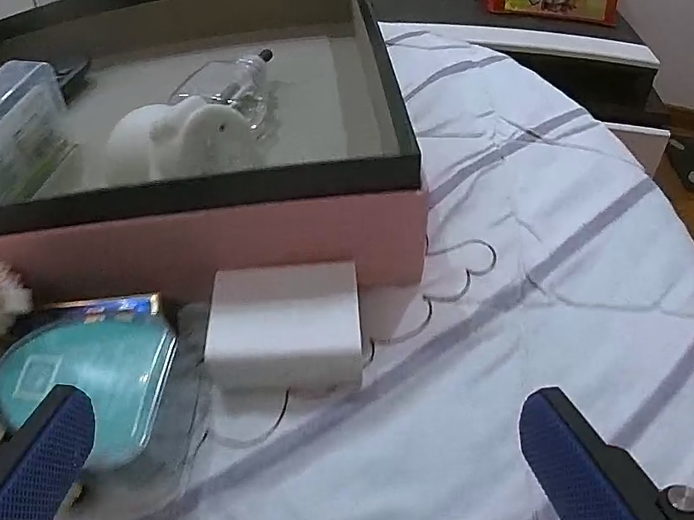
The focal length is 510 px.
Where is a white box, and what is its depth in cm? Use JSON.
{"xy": [278, 325], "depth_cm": 16.1}
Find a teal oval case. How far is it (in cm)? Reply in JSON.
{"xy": [117, 362], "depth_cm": 14.7}
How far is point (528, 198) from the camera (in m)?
0.21
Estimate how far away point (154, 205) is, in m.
0.16
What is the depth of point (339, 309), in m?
0.16
